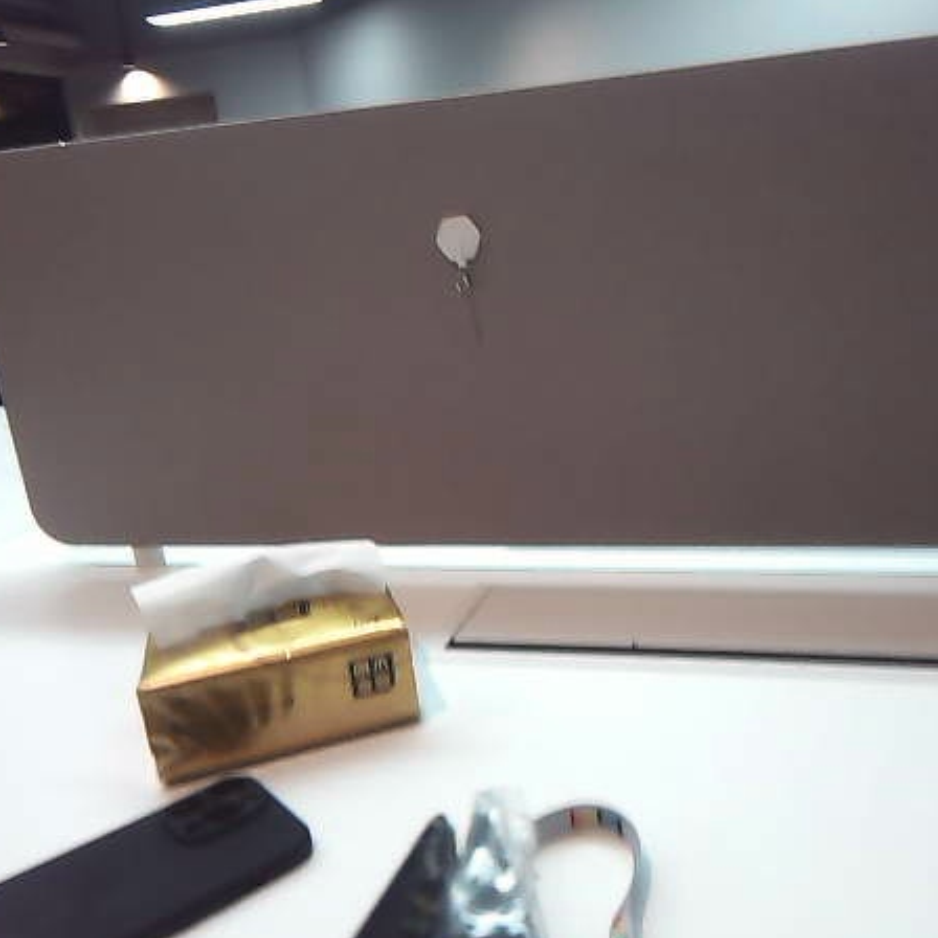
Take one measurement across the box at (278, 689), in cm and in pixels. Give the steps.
Physical size ≈ 7.2 cm
Opposite edges: (259, 616), (295, 750)
Size in pixels = √((295 − 259)² + (750 − 616)²) = 139 px
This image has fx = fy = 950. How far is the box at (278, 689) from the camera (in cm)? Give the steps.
Distance = focal length × physical size ÷ size in pixels = 950 × 7.2 ÷ 139 = 49.2 cm
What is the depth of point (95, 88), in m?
4.849
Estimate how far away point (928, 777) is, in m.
0.437
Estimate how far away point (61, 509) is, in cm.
80.7
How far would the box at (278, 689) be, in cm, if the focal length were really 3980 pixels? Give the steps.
Distance = focal length × physical size ÷ size in pixels = 3980 × 7.2 ÷ 139 = 206.2 cm
